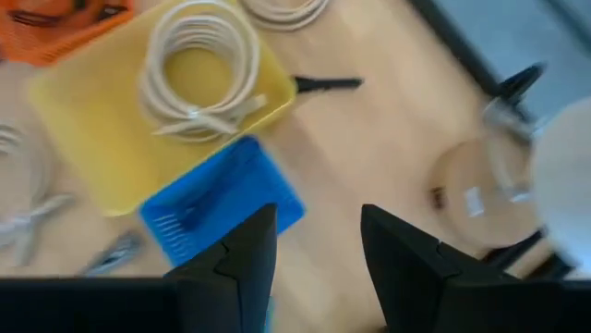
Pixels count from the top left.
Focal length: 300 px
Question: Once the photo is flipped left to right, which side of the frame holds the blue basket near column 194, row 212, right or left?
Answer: right

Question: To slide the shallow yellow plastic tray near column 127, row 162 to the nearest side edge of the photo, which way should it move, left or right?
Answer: left

